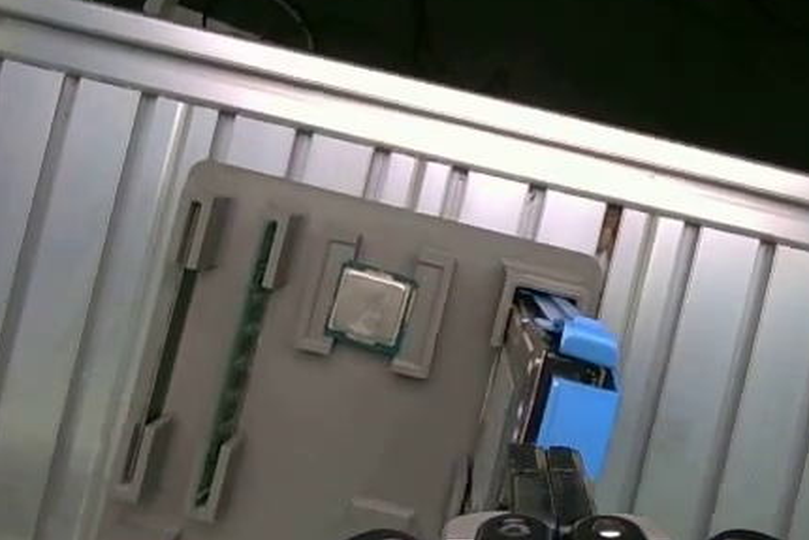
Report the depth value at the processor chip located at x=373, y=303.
around 351mm
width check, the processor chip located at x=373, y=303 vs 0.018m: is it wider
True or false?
true
